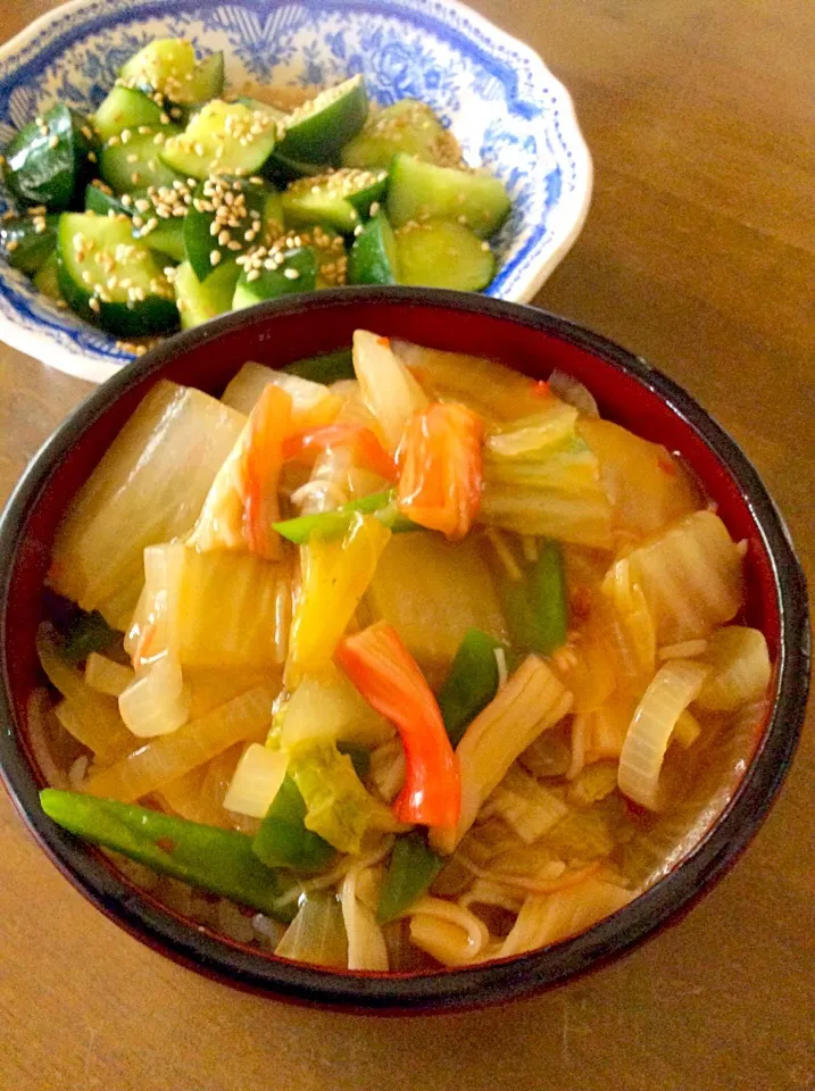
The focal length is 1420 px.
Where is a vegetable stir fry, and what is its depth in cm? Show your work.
Location: (394, 659)
Endpoints: (42, 636), (770, 676)
Span in the image = sqrt((770 - 42)^2 + (676 - 636)^2) = 729 px
Real span ≈ 13.1 cm
Depth = focal length * real span / span in the image = 1420 * 13.1 / 729 = 25.5 cm
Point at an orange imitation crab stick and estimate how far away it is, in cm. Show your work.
Location: (410, 722)
Endpoints: (367, 629), (451, 826)
Span in the image = sqrt((451 - 367)^2 + (826 - 629)^2) = 214 px
Real span ≈ 3.7 cm
Depth = focal length * real span / span in the image = 1420 * 3.7 / 214 = 24.6 cm
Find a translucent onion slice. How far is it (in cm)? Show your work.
Location: (656, 730)
Endpoints: (630, 798), (683, 659)
Span in the image = sqrt((683 - 630)^2 + (798 - 659)^2) = 149 px
Real span ≈ 2.6 cm
Depth = focal length * real span / span in the image = 1420 * 2.6 / 149 = 24.8 cm
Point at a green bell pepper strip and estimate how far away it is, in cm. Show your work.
Location: (174, 847)
Endpoints: (40, 794), (294, 904)
Span in the image = sqrt((294 - 40)^2 + (904 - 794)^2) = 277 px
Real span ≈ 4.7 cm
Depth = focal length * real span / span in the image = 1420 * 4.7 / 277 = 24.1 cm
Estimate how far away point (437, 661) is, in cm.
25.4
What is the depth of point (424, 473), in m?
0.258
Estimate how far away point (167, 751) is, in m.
0.251
